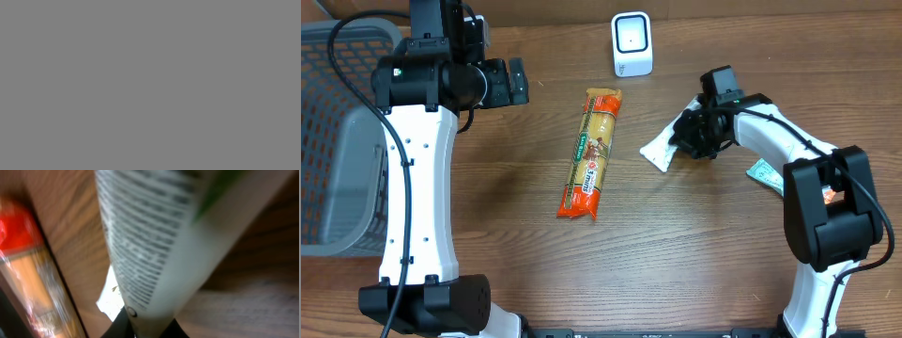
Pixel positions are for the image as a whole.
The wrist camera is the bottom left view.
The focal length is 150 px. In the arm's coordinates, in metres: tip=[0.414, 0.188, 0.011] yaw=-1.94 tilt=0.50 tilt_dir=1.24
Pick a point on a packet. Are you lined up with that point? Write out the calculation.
Packet: pixel (159, 240)
Going straight down, the gripper lands at: (162, 289)
Offset right in the image ≈ 0.011 m
Offset up in the image ≈ 0.052 m
Image right, in the arm's axes = (cos(yaw), sin(yaw)) = (cos(-1.94), sin(-1.94)) = (-0.361, -0.933)
Image up, in the arm's axes = (-sin(yaw), cos(yaw)) = (0.933, -0.361)
Move = offset right × image right + offset up × image up = 0.011 × (-0.361, -0.933) + 0.052 × (0.933, -0.361) = (0.045, -0.029) m
Goal = tip + move = (0.414, 0.188) + (0.045, -0.029) = (0.459, 0.159) m
Distance to move = √(0.045² + (-0.029)²) = 0.054 m
Lined up (within 0.02 m)? 0.054 ≥ 0.02, so no
